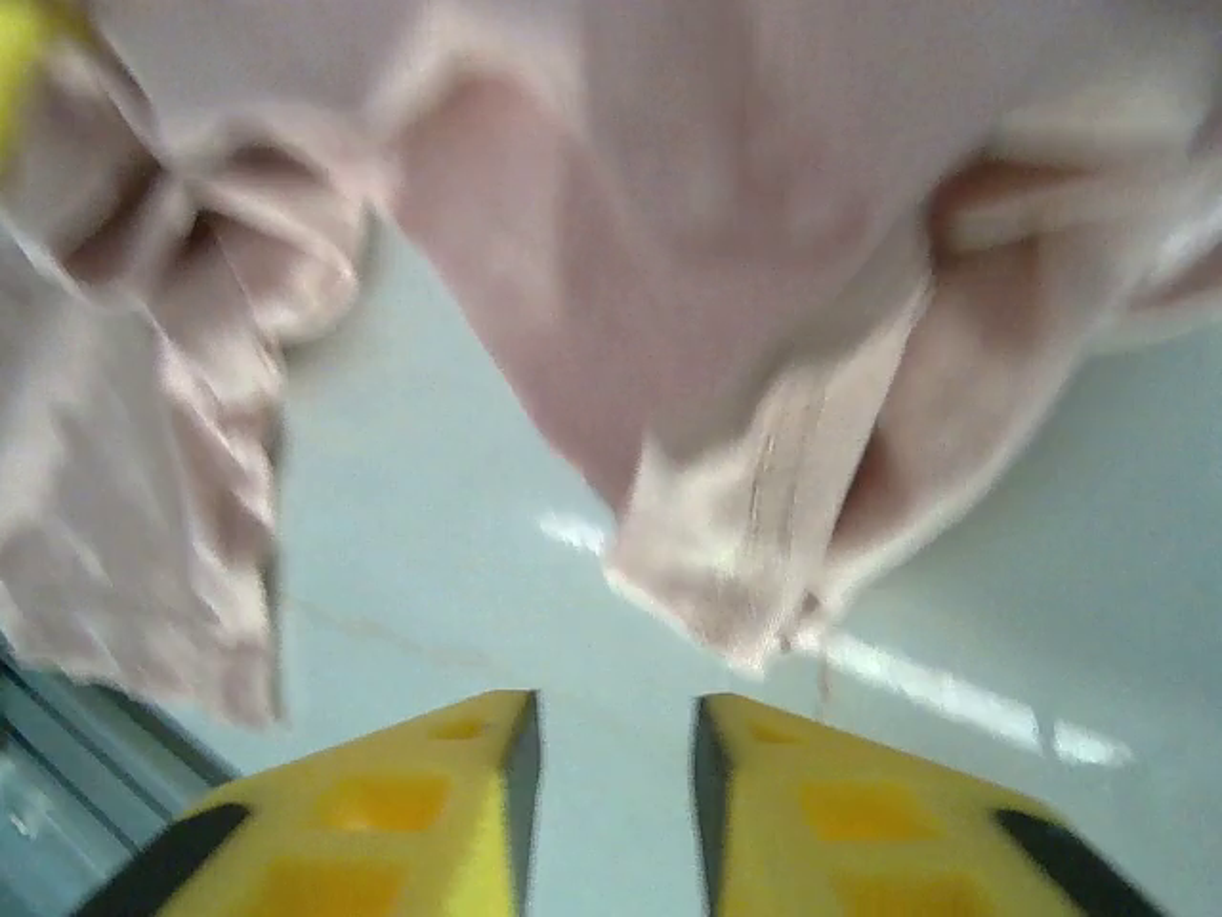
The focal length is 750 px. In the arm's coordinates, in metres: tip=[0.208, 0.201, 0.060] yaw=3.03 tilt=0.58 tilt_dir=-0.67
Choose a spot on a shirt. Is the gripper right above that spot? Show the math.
Shirt: at (755, 554)
Where the gripper would land: (732, 621)
Error right in the image ≈ 0.005 m
Error up in the image ≈ 0.013 m
Image right, in the arm's axes = (cos(yaw), sin(yaw)) = (cos(3.03), sin(3.03)) = (-0.994, 0.111)
Image up, in the arm's axes = (-sin(yaw), cos(yaw)) = (-0.111, -0.994)
Move = error right × image right + error up × image up = 0.005 × (-0.994, 0.111) + 0.013 × (-0.111, -0.994) = (-0.006, -0.012) m
Goal = tip + move = (0.208, 0.201) + (-0.006, -0.012) = (0.202, 0.189) m
Length of the move = √((-0.006)² + (-0.012)²) = 0.013 m
Lined up (within 0.02 m)? 0.013 < 0.02, so yes
